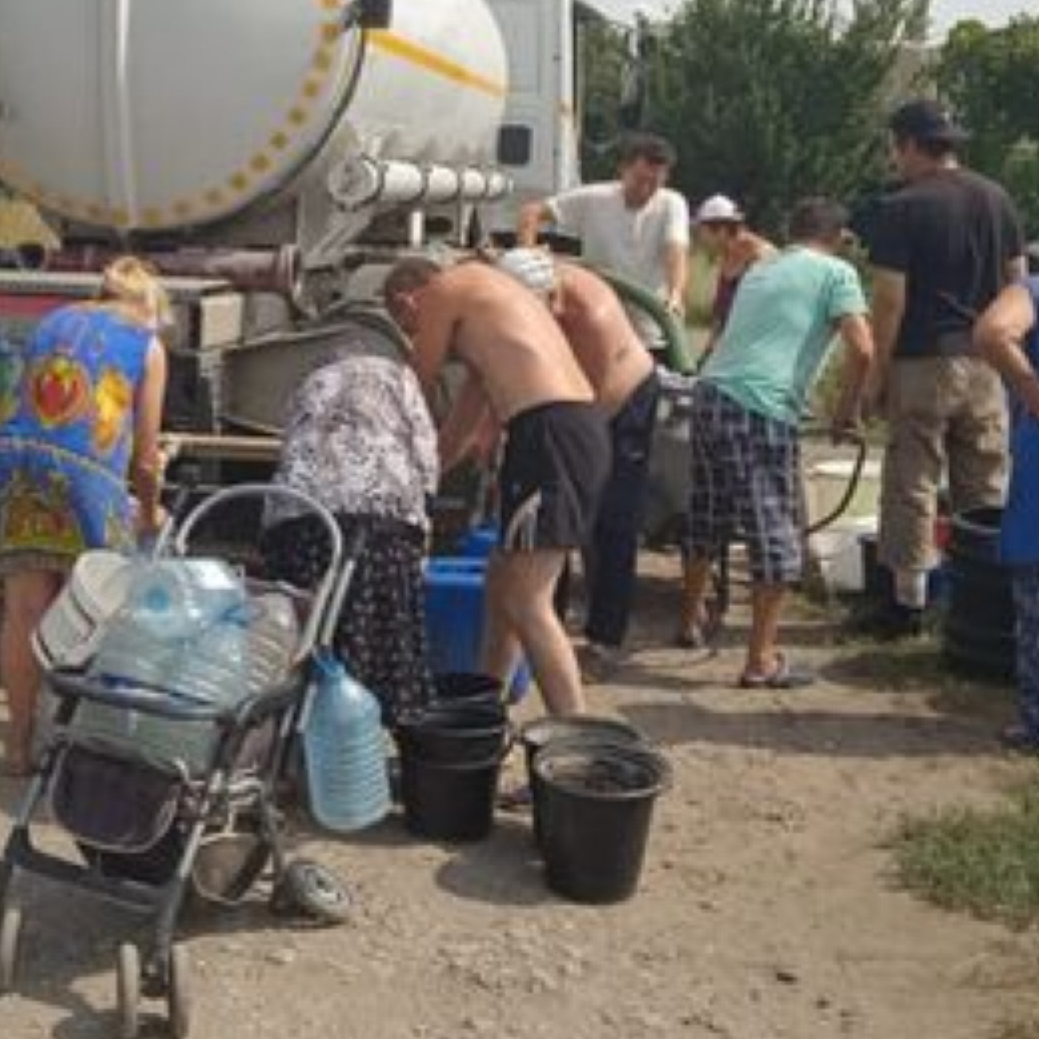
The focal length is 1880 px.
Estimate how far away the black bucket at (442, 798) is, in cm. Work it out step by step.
Edge pixels: (396, 792), (498, 792)
Physical span ≈ 27.8 cm
Apparent span = 498 - 396 = 102 px
Distance from the camera = focal length × physical span / apparent span = 1880 × 27.8 / 102 = 512.4 cm
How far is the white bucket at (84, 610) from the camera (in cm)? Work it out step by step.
Edge pixels: (114, 551), (51, 669)
Physical span ≈ 30.7 cm
Apparent span = √((114 - 51)² + (669 - 551)²) = 134 px
Distance from the camera = focal length × physical span / apparent span = 1880 × 30.7 / 134 = 430.7 cm
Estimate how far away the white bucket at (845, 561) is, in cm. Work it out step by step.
Edge pixels: (842, 517), (842, 597)
Physical span ≈ 33.8 cm
Apparent span = 597 - 517 = 80 px
Distance from the camera = focal length × physical span / apparent span = 1880 × 33.8 / 80 = 794.3 cm
